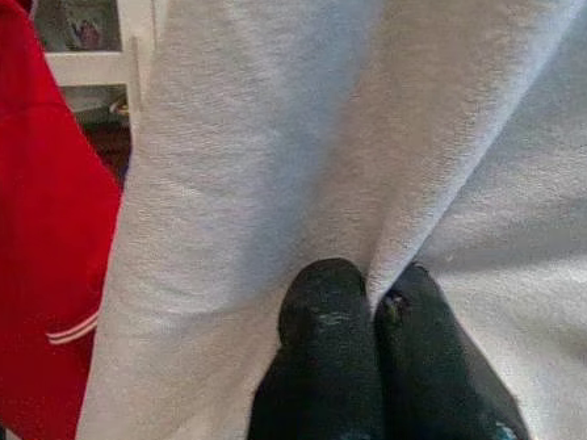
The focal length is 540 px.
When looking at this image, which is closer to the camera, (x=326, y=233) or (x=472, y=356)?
(x=472, y=356)

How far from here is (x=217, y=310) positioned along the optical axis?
99 millimetres

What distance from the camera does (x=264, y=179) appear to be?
0.272 feet

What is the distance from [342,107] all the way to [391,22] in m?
0.014

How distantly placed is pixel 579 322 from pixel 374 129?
51 millimetres

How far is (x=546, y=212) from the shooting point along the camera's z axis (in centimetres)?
7.8

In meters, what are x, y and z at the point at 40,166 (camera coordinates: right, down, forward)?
(-0.174, -0.036, 0.376)

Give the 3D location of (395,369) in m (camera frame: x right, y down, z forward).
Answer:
(0.013, 0.019, 0.064)

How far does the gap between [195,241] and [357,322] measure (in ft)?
0.115

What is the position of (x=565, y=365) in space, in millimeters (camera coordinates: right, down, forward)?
(50, 27, 93)

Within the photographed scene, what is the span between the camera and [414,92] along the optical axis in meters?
0.072

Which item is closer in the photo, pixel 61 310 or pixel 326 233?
pixel 326 233

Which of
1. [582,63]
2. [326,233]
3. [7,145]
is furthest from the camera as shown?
[7,145]

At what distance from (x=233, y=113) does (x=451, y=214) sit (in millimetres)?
38

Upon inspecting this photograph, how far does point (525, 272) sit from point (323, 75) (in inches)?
1.83

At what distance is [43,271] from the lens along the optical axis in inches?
15.39

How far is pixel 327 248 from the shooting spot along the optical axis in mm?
90

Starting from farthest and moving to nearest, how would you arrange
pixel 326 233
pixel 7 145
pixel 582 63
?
pixel 7 145 → pixel 326 233 → pixel 582 63

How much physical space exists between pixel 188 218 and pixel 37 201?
331 millimetres

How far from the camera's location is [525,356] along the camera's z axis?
3.67 inches

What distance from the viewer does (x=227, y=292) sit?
0.317 feet

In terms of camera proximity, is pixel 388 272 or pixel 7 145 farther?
pixel 7 145

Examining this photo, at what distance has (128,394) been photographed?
11.2cm
